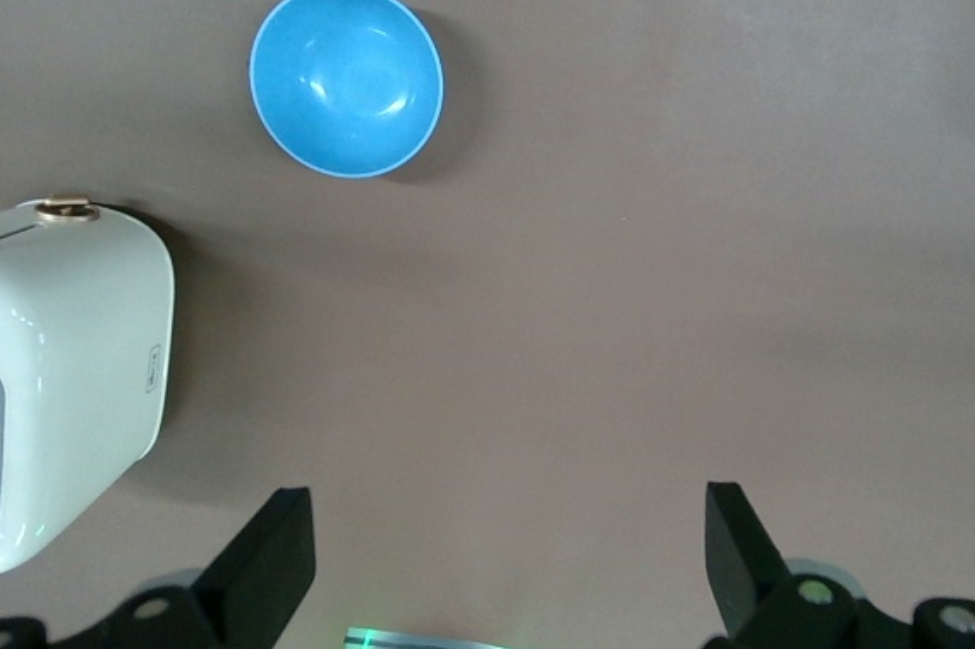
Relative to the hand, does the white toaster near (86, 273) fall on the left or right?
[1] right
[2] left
2

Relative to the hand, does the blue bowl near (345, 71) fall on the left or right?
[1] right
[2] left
2

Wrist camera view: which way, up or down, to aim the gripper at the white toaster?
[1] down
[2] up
2

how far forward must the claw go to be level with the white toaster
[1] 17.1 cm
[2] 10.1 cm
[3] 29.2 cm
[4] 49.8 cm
3

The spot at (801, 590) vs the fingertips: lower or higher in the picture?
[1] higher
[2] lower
2

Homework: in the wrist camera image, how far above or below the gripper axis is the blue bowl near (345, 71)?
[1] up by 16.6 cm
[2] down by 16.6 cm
1

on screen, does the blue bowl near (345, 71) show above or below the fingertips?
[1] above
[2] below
1

